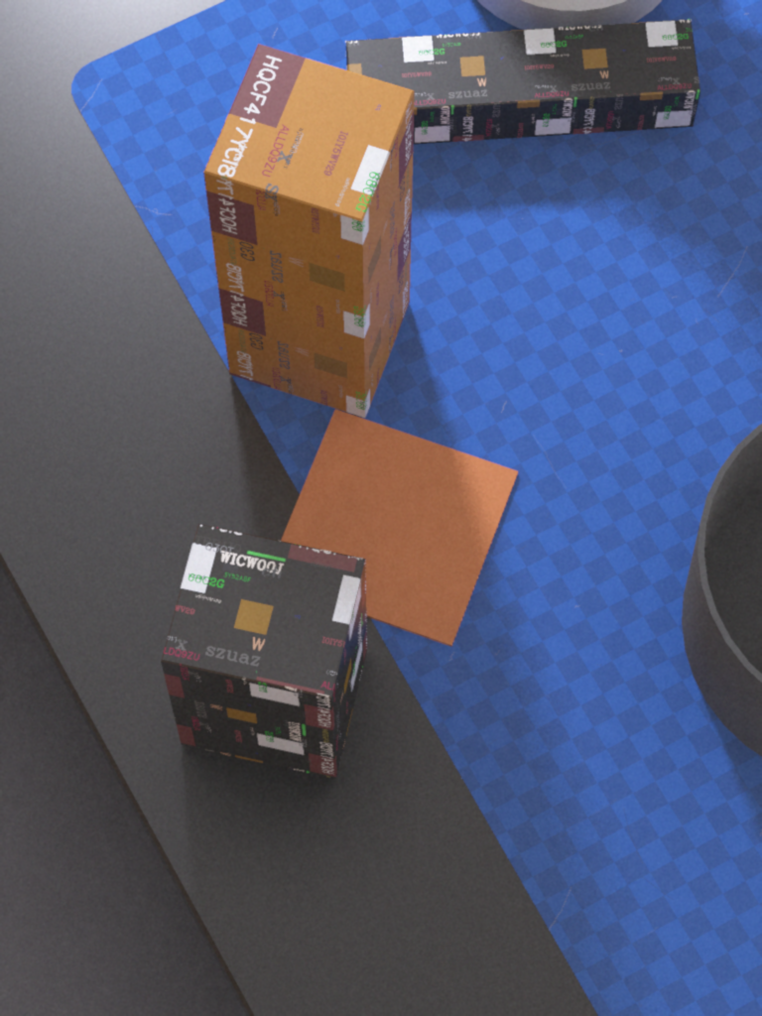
Q1. Tell me how far into the scene the tile @ (403, 520) sits, measured from the camera. Report lengths in meters. No need to be exact.
A1. 1.3 meters

Q2. Tell me how far into the scene the box @ (313, 227) sits, measured from the camera. Report lengths in meters. No need to be exact.
A2. 1.2 meters

Q3. Tell me how far into the scene pixel (676, 112) sits, measured from the camera. Report lengths in meters. No need to be exact.
A3. 1.4 meters

Q4. Tell me how far into the scene pixel (640, 224) sits, measured from the camera. Report lengths in meters. No need to be exact.
A4. 1.4 meters

Q5. Tell me how far into the scene pixel (255, 590) sits, measured from the camera. Report lengths in meters. No need to be exact.
A5. 1.2 meters

